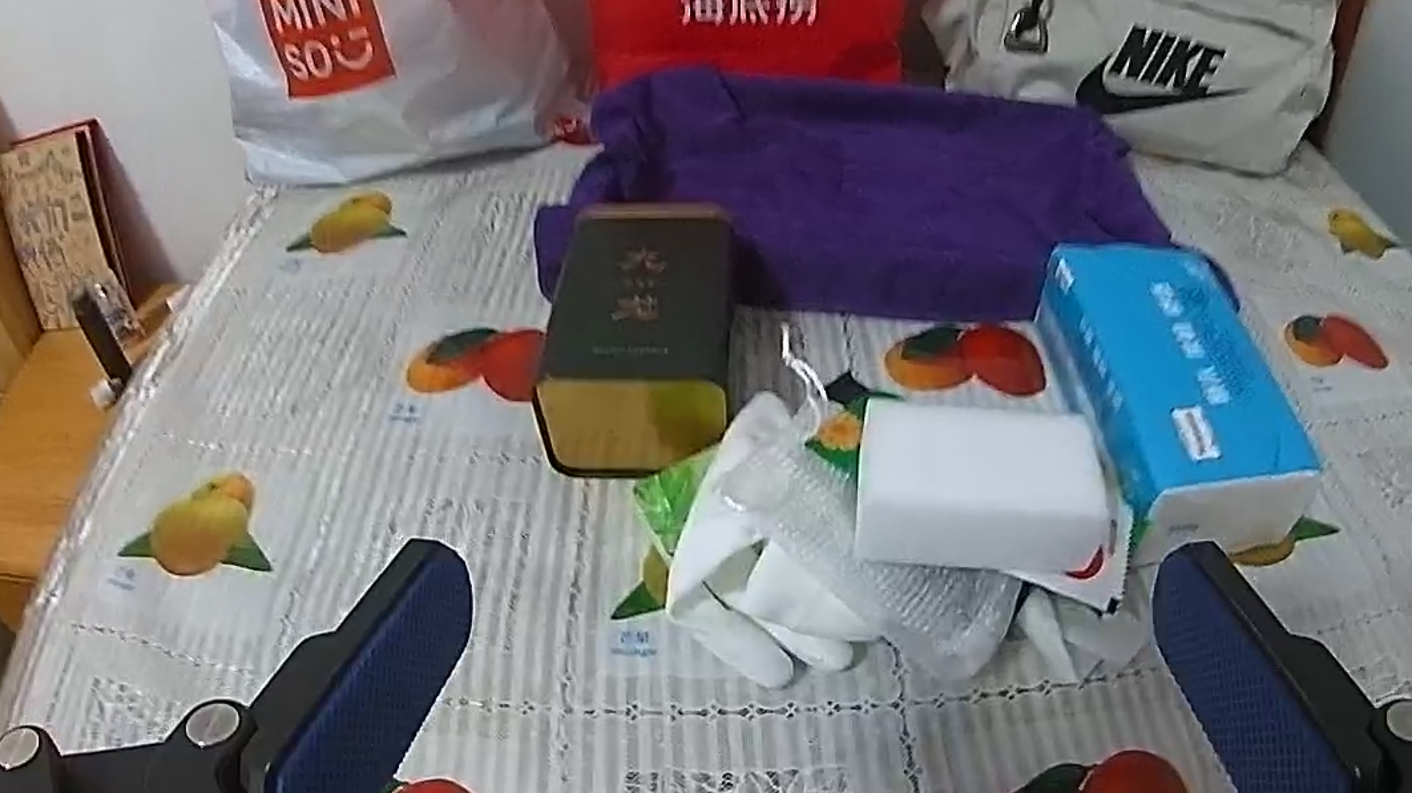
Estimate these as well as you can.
Input: Pulling the white sponge block at 979,489 toward the side edge of the photo it's closest to: right or left? Answer in JSON.
Output: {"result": "right"}
Input: If the grey pouch had to be moved to sit on the centre marker, should it go right or left? Answer in JSON.
Output: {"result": "left"}
Input: A hand reaching in from which edge of the photo is more likely to knock the white sponge block at 979,489, right or left? Answer in JSON.
Output: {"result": "right"}
